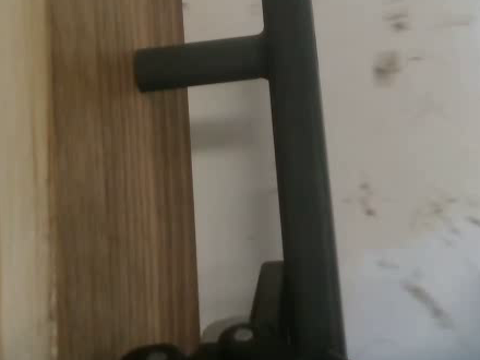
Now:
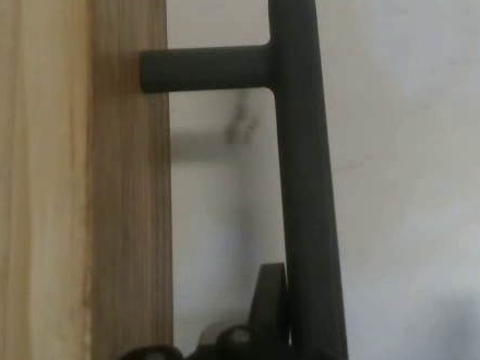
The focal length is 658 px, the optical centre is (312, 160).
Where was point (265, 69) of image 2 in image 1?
moved
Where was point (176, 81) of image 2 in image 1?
moved
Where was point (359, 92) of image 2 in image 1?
out of view
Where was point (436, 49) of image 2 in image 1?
out of view
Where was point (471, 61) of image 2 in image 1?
out of view
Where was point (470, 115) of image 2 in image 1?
out of view
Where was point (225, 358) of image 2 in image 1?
on the gripper
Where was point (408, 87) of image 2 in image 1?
out of view
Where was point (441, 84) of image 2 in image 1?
out of view
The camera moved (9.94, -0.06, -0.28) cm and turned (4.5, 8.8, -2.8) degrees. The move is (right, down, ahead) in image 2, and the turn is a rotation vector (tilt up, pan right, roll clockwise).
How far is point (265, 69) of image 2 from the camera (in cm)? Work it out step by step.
Same point in image 1: it moved, so can't triangulate
Estimated depth ≈ 18.0 cm
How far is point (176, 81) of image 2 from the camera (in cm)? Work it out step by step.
Same point in image 1: it moved, so can't triangulate
Estimated depth ≈ 17.8 cm
